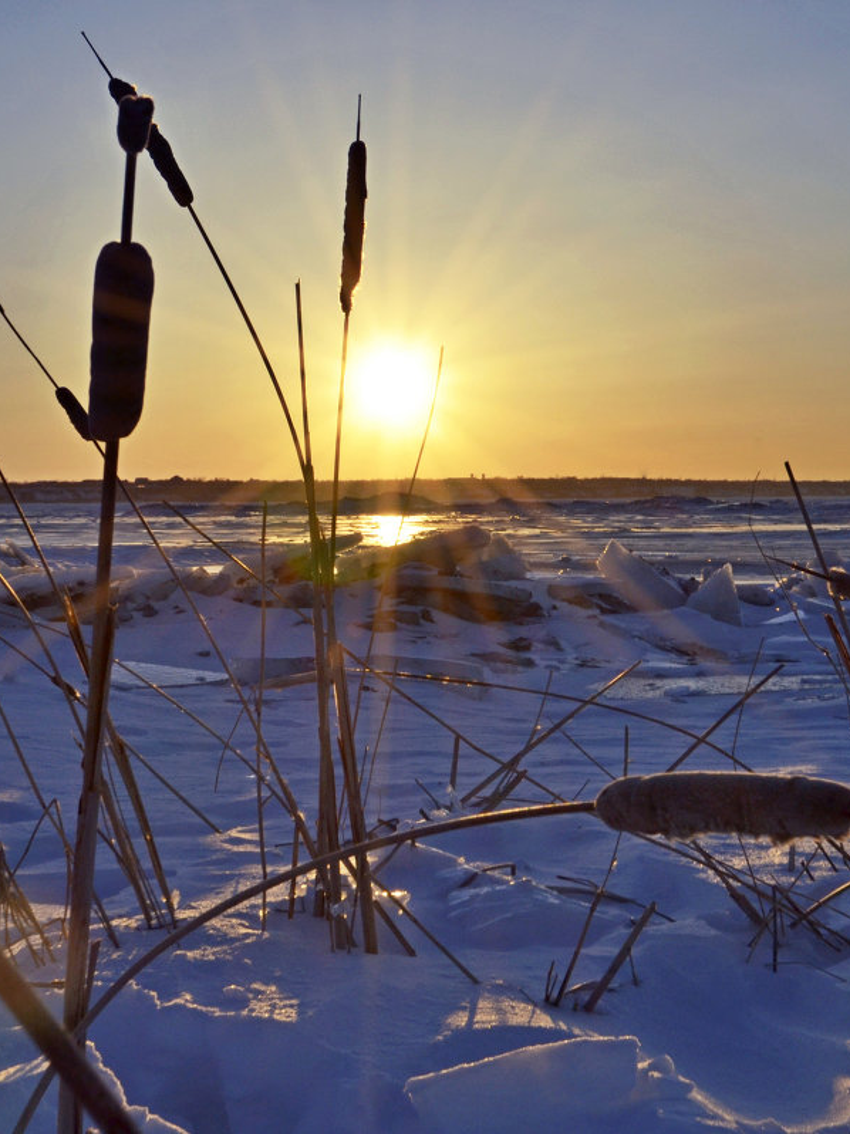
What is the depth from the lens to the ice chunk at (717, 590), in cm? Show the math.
Edges: (728, 563), (728, 623)
Real size across the view ≈ 33.3 cm
Apparent size = 623 - 563 = 60 px
Focal length ≈ 1180 px
Depth = focal length × real size / apparent size = 1180 × 33.3 / 60 = 654.9 cm
